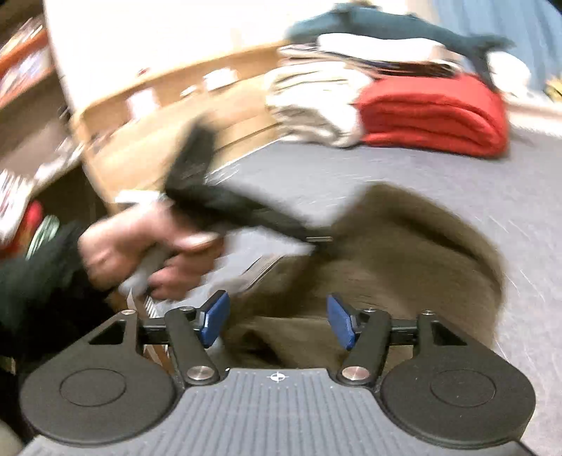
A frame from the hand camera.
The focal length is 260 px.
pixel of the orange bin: not visible
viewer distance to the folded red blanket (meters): 0.645
